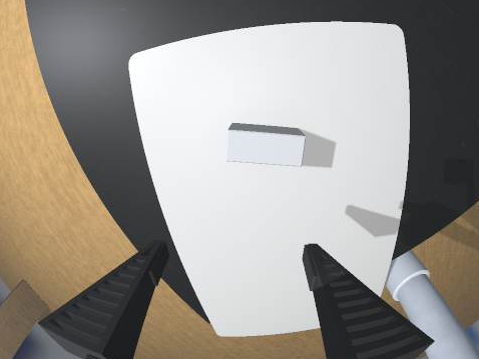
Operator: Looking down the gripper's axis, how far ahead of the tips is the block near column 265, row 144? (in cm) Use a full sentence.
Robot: The along-axis distance from the fingertips to the block near column 265, row 144 works out to 11.7 cm.
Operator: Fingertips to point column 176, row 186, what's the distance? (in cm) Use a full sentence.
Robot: Measured at the fingertips, my distance to point column 176, row 186 is 18.8 cm.
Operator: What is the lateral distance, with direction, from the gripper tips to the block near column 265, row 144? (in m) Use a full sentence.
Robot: Seen from the wrist camera, the block near column 265, row 144 is offset from the fingertips by 0.022 m to the right.
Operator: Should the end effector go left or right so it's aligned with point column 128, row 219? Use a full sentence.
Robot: In the photo, point column 128, row 219 is found to the left of the gripper.
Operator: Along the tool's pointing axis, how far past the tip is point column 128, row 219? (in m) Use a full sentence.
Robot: The fingertips would draw even with point column 128, row 219 after a forward move of 0.161 m.
